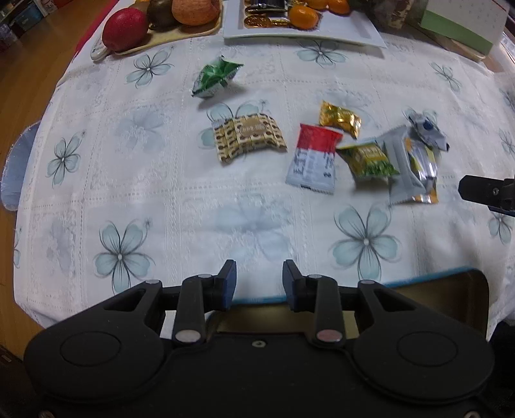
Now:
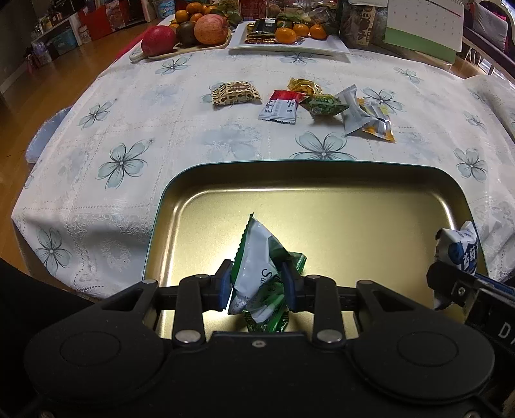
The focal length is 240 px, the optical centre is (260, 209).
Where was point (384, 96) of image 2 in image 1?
[427, 122]
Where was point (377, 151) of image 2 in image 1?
[420, 225]
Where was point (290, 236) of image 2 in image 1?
hidden
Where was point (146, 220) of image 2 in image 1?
hidden
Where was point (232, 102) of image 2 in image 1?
[246, 150]
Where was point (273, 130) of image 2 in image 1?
[306, 206]
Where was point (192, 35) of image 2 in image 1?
[170, 16]
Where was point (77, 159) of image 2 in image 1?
[62, 240]
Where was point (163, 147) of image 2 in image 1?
[168, 235]
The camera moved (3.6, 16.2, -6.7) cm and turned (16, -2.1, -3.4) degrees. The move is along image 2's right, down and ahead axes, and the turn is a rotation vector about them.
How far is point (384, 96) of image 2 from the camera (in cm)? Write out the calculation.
In image 1: (427, 122)
Lens distortion: too large to triangulate
Estimated depth ≈ 33.9 cm
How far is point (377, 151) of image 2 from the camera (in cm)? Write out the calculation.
In image 1: (420, 225)
Lens distortion: too large to triangulate
Estimated depth ≈ 27.1 cm
